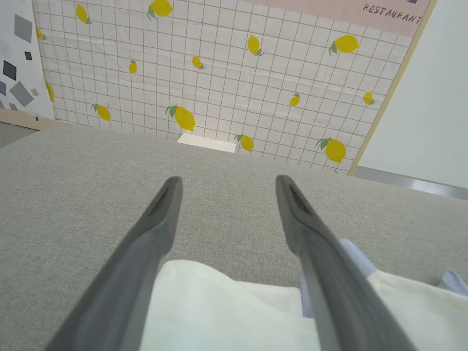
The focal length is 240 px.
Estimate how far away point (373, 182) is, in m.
0.417
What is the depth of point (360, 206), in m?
0.334
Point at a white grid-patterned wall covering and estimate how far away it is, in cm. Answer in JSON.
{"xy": [235, 94], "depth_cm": 86.7}
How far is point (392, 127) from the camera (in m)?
1.010
